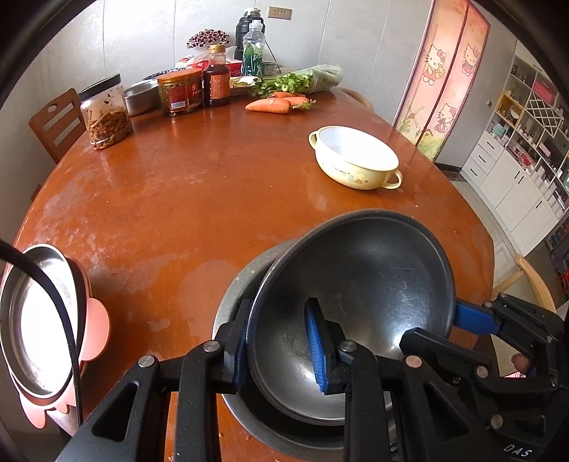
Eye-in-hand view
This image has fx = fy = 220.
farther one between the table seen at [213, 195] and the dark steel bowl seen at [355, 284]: The table.
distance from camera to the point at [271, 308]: 105 millimetres.
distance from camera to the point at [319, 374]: 73 millimetres.
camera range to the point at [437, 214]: 264 millimetres.
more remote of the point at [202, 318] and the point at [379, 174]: The point at [379, 174].
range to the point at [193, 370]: 63 millimetres.
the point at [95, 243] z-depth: 173 millimetres.
